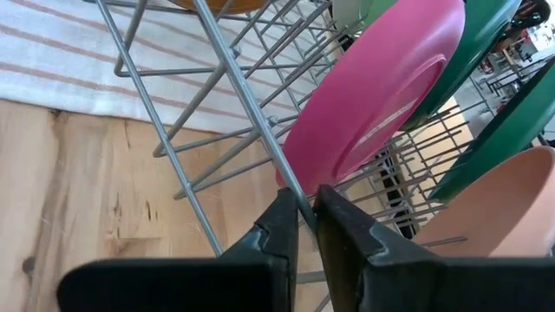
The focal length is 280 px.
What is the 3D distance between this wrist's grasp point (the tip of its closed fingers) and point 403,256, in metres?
0.053

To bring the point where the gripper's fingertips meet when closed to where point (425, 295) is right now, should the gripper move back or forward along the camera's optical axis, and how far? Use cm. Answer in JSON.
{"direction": "back", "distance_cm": 7.0}

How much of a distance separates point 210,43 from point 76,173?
0.205 metres

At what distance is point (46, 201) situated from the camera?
183 mm

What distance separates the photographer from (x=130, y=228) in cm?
20.8

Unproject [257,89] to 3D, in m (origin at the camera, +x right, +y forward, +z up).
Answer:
(-0.026, 0.361, 0.082)

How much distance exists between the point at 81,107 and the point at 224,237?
0.157 m

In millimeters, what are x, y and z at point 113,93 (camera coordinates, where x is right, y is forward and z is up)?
(-139, 237, 51)

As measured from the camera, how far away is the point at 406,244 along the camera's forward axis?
62 millimetres

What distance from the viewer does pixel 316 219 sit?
0.097 meters

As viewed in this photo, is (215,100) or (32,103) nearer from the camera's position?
(32,103)

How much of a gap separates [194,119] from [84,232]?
13.4cm

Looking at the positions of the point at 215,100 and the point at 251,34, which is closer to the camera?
the point at 215,100

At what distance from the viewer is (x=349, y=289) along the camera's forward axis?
6.9 cm

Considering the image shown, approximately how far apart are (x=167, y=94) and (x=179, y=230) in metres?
0.130

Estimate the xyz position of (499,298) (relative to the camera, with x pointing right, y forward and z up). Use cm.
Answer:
(2.7, 3.4, -1.8)

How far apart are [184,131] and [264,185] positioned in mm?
100

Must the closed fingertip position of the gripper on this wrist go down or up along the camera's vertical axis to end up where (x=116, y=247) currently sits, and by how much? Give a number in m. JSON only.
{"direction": "down", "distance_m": 0.048}

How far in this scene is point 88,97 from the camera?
0.732 ft

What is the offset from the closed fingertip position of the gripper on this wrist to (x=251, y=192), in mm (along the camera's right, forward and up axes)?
(-37, 180, -21)

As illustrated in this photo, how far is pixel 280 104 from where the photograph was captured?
1.260ft

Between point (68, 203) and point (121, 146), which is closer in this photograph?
point (68, 203)

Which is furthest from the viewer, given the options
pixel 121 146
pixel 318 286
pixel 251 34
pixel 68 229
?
pixel 251 34

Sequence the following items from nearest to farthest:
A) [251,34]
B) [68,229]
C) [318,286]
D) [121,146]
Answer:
[68,229] < [121,146] < [318,286] < [251,34]

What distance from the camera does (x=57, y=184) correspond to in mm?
190

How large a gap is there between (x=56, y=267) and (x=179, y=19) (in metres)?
0.264

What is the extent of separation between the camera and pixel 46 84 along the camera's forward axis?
208mm
